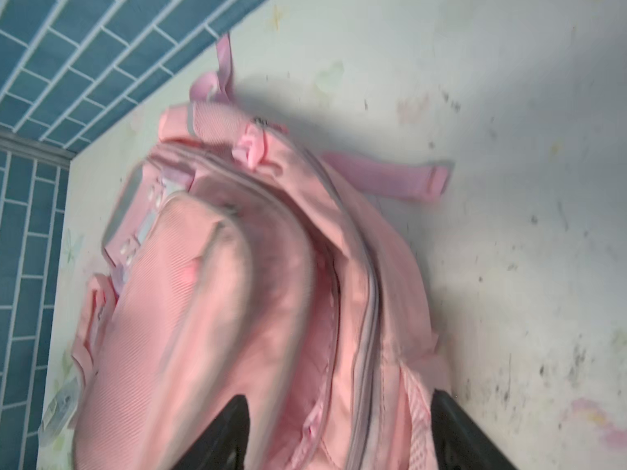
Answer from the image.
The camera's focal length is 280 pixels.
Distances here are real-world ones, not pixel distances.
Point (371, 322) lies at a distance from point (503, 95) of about 183 mm.
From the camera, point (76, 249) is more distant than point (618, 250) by 478 mm.
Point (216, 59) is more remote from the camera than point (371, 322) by 262 mm.
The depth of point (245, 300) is 167 mm.
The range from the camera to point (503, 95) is 198 mm.
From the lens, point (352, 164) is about 262 mm away.
